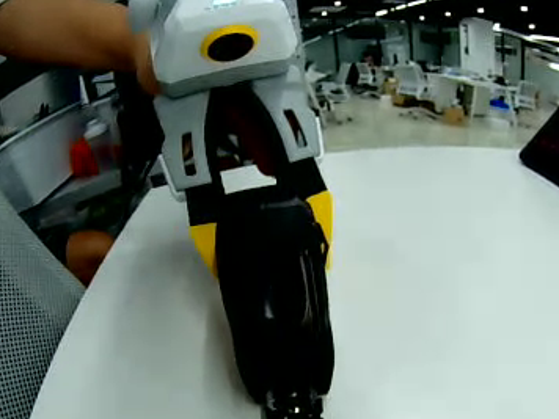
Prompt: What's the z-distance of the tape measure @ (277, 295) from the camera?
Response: 12.3 centimetres

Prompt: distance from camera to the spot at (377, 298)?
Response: 19.7 centimetres

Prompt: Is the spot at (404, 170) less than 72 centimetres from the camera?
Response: yep

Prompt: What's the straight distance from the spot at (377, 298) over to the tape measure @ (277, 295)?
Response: 10.0 centimetres

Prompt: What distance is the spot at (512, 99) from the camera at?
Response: 362.5 centimetres

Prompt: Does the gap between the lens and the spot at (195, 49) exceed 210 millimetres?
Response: nope

